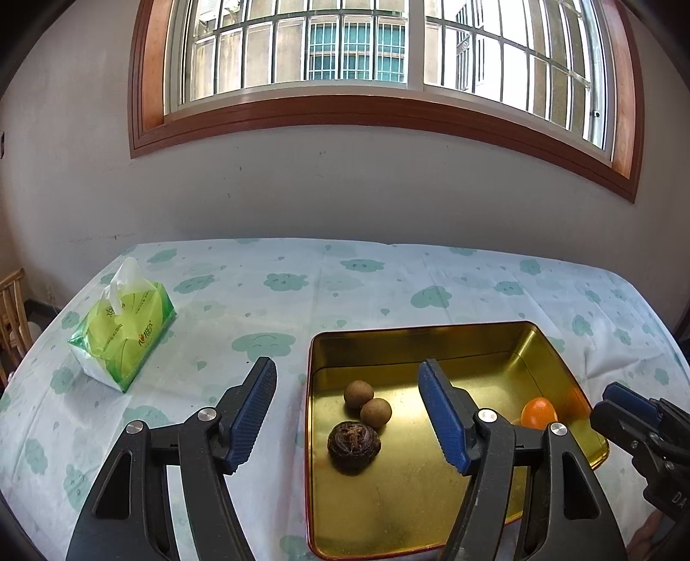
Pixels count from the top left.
Q: Which is nearer in depth, the orange at [539, 413] or the gold tin tray at [431, 341]?
A: the orange
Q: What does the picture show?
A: A black gripper with blue pads reaches over a table with a patterned cloth, where a gold tray holds two round brown fruits, a dark wrinkled one and an orange one, with a green tissue pack to the left and a barred window behind.
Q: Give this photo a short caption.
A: Gripper over a gold tray of fruit
